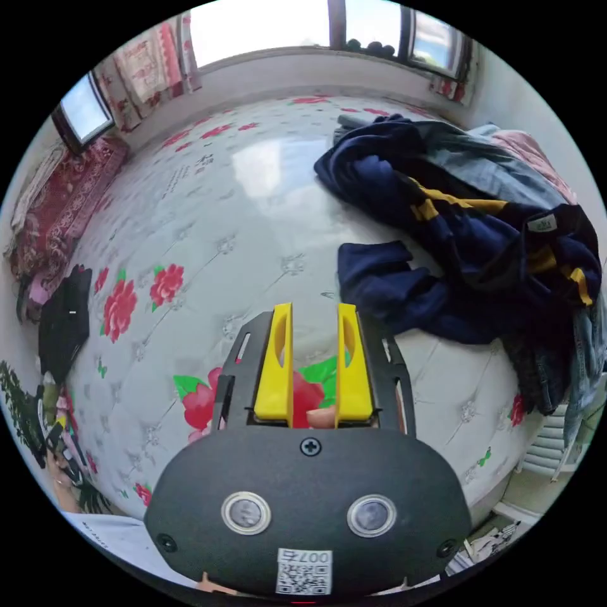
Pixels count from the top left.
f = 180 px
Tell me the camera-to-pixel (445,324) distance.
19.9 cm
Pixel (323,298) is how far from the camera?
23.0 cm
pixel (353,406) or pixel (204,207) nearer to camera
pixel (353,406)
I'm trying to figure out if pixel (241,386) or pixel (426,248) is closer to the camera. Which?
pixel (241,386)
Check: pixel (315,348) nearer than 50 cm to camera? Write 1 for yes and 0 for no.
1
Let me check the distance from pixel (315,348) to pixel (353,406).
15.2 cm
